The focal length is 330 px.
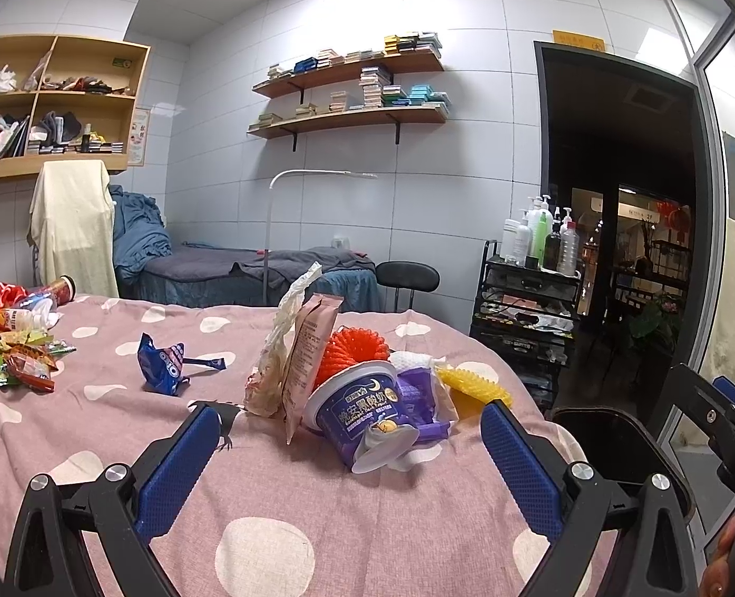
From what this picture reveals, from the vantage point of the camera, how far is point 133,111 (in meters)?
1.400

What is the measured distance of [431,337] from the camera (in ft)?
1.799

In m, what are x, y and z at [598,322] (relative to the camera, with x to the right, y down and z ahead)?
(2.947, 0.265, 3.359)

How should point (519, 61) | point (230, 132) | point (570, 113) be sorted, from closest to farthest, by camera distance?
point (519, 61), point (230, 132), point (570, 113)

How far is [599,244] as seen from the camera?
348.5 centimetres

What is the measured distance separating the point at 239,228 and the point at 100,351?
188.4cm

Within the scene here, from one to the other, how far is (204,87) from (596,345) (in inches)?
184.26

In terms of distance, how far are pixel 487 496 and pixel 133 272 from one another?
201.3 cm

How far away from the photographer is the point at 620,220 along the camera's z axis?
3282 millimetres

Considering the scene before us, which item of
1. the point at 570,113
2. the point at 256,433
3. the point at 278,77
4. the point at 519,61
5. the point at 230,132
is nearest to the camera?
the point at 256,433

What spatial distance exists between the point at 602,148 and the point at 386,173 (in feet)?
12.249

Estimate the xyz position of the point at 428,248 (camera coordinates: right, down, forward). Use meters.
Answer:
(0.305, -0.252, 1.602)

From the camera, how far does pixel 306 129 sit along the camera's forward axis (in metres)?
1.749

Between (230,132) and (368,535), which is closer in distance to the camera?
(368,535)

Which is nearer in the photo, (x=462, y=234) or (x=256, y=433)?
(x=256, y=433)

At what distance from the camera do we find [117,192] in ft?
6.622

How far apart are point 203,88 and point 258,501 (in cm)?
320.3

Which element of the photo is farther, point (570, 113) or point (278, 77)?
point (570, 113)

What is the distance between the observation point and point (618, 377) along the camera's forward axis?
2.242 meters

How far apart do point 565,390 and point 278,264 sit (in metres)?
2.199

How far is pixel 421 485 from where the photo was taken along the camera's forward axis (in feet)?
0.710

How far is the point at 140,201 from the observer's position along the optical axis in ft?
6.936

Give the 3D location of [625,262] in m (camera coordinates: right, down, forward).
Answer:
(3.435, -0.522, 3.272)
